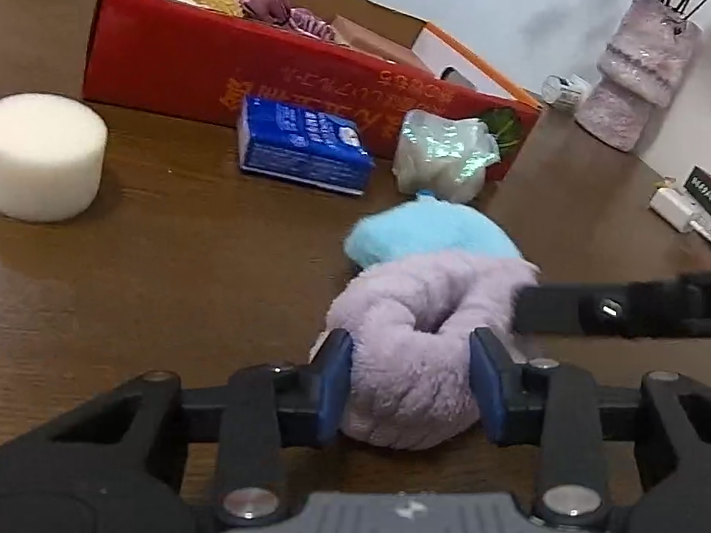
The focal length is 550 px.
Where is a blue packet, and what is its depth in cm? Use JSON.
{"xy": [301, 146], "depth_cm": 29.2}
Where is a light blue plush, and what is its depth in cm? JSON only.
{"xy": [422, 234], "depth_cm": 25.1}
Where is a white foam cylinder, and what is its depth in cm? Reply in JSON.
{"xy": [40, 154], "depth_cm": 17.6}
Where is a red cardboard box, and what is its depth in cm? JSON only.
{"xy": [298, 68], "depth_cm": 31.9}
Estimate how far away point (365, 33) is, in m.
0.53
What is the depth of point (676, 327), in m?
0.15
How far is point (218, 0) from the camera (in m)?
0.41
